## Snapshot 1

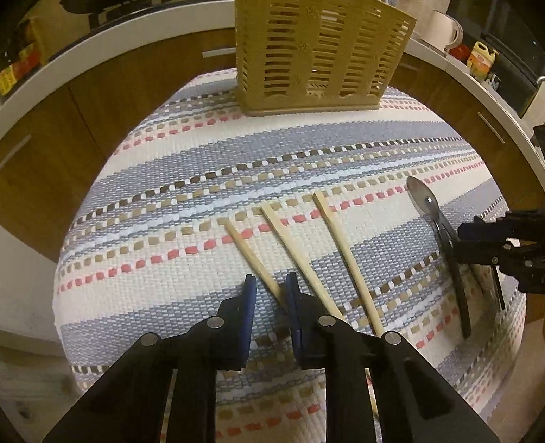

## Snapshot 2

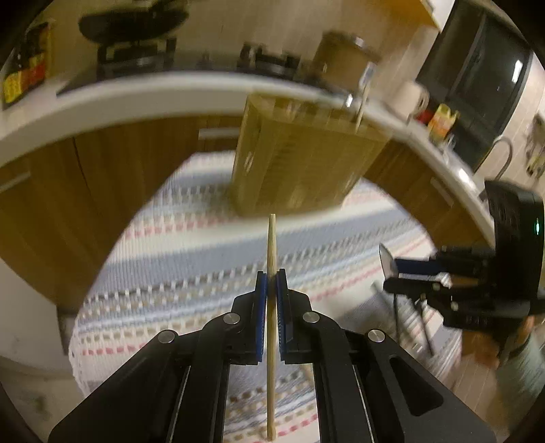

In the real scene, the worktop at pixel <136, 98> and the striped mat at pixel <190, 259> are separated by 24 cm, point to point.
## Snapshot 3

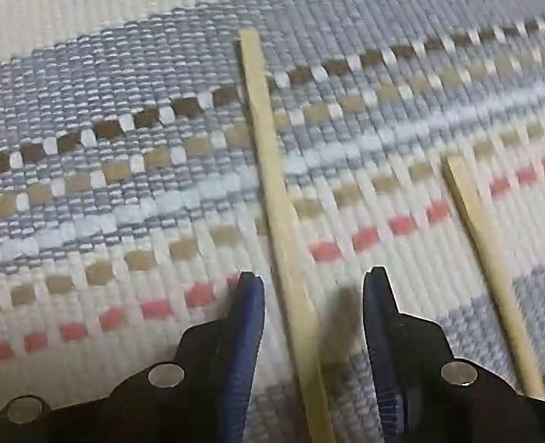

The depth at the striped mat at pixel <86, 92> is 14 cm.
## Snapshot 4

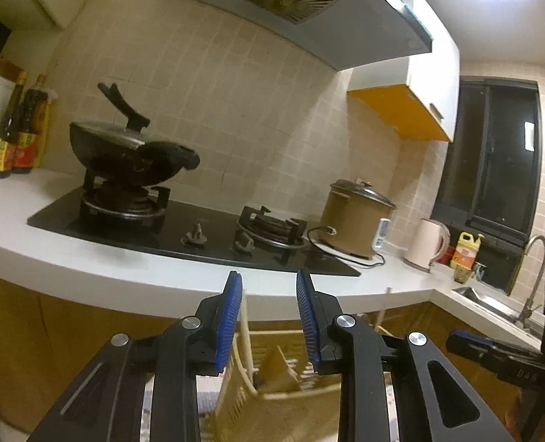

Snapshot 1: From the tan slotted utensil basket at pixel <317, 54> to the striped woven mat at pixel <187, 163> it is 15 cm.
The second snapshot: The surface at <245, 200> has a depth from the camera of 24 cm.
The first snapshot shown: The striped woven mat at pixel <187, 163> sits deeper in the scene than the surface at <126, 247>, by 4 cm.
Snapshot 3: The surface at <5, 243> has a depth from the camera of 13 cm.
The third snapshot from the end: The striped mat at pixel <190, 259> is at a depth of 21 cm.
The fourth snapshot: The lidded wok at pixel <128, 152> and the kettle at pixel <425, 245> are 116 cm apart.
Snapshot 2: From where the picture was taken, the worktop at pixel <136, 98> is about 21 cm away.
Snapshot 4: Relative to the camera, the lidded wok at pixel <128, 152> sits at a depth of 35 cm.
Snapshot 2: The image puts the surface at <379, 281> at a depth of 26 cm.
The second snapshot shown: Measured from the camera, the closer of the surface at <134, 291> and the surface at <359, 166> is the surface at <134, 291>.
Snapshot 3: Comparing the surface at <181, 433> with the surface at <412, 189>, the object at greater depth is the surface at <412, 189>.
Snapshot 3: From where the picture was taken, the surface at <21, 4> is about 14 cm away.
